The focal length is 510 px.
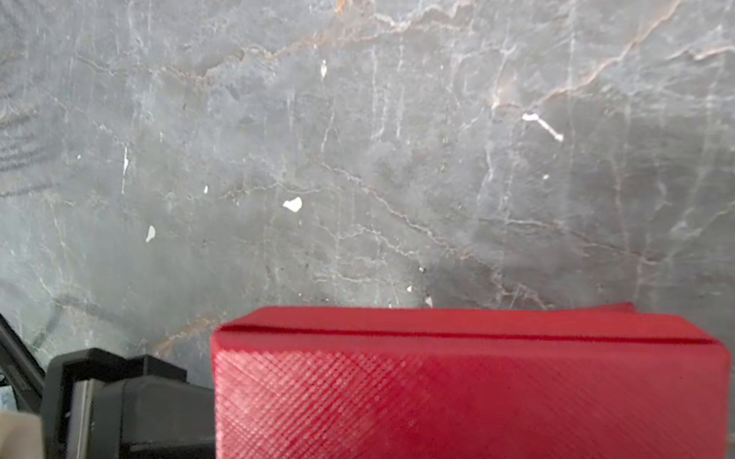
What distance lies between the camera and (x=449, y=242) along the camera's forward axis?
17.3 cm

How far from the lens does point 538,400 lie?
0.07 m

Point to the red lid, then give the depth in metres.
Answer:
(468, 454), 0.077 metres

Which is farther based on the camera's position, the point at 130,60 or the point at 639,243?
the point at 130,60

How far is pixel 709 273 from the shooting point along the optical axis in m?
0.12

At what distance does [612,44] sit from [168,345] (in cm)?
25.8

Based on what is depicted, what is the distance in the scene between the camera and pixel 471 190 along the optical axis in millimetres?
168

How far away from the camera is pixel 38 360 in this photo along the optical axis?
413 millimetres

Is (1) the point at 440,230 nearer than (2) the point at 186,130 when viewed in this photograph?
Yes

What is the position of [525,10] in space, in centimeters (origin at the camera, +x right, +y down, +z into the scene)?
(5.1, -6.4, 15.5)

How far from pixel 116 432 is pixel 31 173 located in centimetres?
31.2

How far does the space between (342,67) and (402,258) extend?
0.252 ft

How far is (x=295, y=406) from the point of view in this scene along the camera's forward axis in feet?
0.27

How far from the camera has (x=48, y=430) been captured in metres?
0.18

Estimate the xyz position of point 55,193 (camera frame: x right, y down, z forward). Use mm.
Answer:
(-205, -21, 392)

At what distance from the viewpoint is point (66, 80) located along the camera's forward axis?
381 millimetres

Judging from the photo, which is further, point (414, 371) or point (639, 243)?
point (639, 243)
